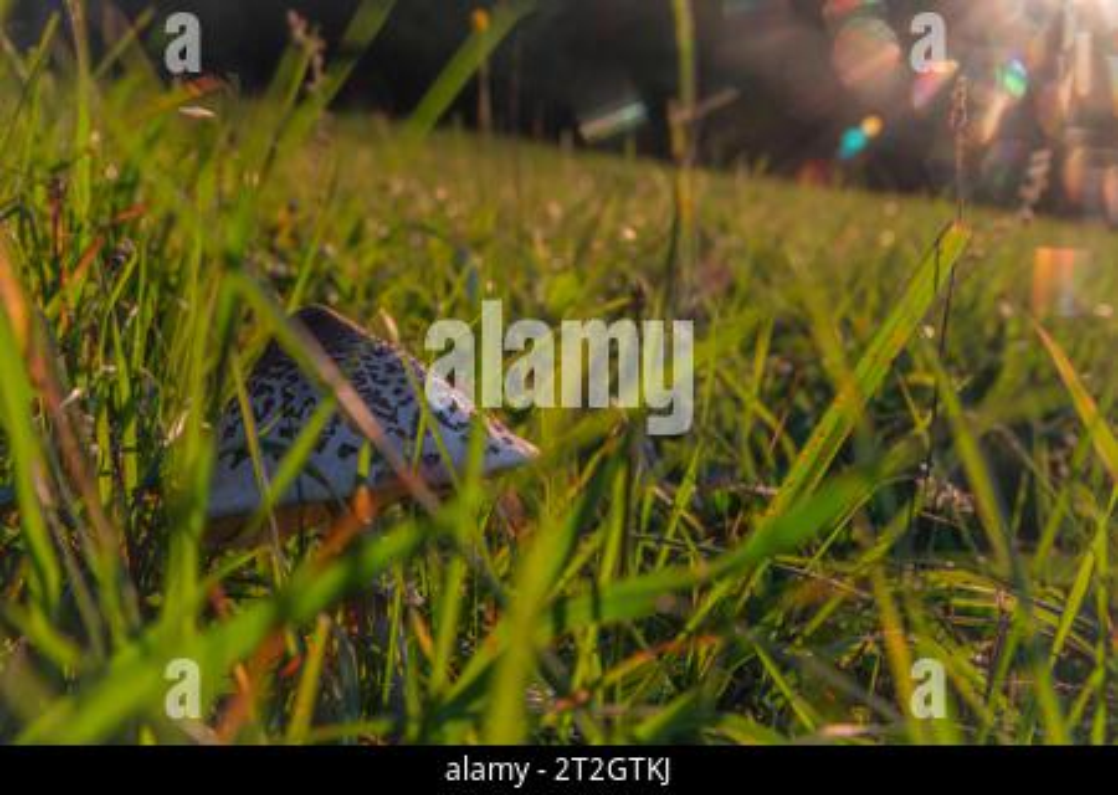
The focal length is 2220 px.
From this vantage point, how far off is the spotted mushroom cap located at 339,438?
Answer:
About 833 millimeters
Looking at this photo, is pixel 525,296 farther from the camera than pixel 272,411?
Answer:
Yes
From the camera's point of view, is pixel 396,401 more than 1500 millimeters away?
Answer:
No
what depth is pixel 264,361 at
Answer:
About 870 millimeters
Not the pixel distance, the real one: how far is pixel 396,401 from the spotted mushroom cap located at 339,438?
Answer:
About 27 millimeters
